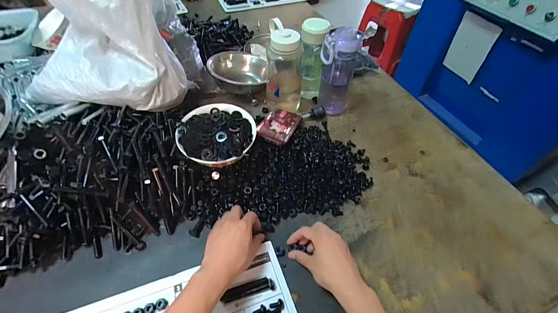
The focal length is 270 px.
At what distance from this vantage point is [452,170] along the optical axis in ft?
2.018

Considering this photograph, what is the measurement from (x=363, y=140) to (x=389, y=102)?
187mm

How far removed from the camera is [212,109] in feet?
1.746

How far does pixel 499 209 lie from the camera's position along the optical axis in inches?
21.07

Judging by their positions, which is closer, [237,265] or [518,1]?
[237,265]

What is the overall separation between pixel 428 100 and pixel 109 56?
1790 mm

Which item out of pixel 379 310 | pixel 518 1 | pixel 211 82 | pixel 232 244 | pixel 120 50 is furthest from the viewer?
pixel 518 1

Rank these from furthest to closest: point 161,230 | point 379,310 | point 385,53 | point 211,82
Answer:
point 385,53, point 211,82, point 161,230, point 379,310

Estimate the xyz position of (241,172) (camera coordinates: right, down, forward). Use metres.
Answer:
(-0.072, 0.030, 0.528)

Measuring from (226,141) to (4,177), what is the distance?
372 mm

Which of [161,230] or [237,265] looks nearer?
[237,265]

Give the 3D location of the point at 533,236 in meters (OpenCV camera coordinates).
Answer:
(0.478, 0.150, 0.508)

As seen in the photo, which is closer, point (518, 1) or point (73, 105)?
point (73, 105)

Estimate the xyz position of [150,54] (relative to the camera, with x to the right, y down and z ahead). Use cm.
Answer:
(-25.2, -20.0, 53.2)

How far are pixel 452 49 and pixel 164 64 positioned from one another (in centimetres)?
155.1

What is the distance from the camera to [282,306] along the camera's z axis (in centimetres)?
42.5

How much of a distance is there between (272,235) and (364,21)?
1.828 m

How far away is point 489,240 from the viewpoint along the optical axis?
0.506m

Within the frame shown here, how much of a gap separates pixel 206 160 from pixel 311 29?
0.406 metres

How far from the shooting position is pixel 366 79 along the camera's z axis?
2.752 feet

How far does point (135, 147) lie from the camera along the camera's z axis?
47.8 cm

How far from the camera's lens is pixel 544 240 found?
50.4cm

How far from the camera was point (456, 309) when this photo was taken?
0.428m
